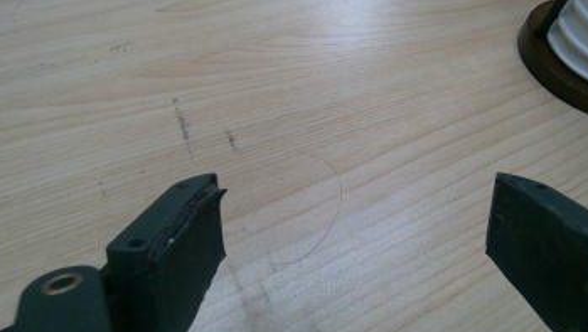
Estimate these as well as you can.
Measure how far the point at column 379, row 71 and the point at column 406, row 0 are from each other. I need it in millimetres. 79
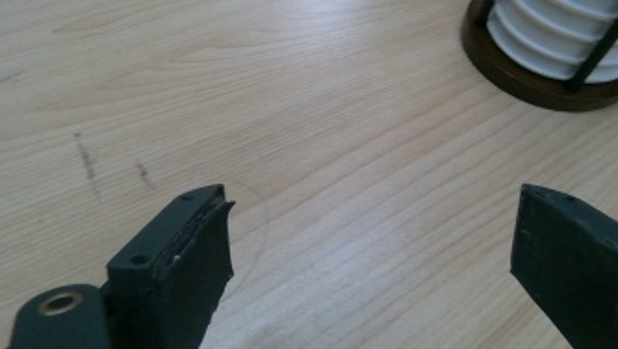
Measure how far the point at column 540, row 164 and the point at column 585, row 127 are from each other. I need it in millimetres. 42
